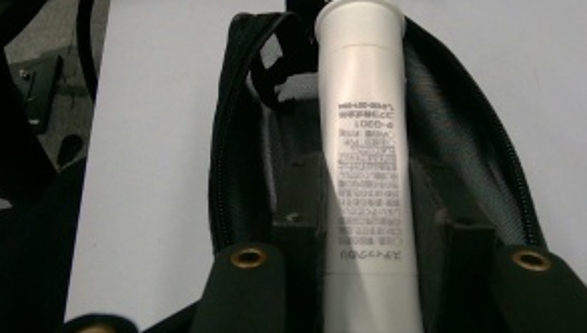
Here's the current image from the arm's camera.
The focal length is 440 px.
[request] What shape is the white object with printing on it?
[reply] It is a long, straight cylinder with a wider rim at one end.
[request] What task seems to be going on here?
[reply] A gripper seems to be putting a white tube into a black zippered pouch or taking it out.
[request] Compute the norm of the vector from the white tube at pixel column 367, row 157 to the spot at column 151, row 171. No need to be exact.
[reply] They're about 141 mm apart.
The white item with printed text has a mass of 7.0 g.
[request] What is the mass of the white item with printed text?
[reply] Its mass is 7.0 g.
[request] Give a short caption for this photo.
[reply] White tube over an open black mesh pouch
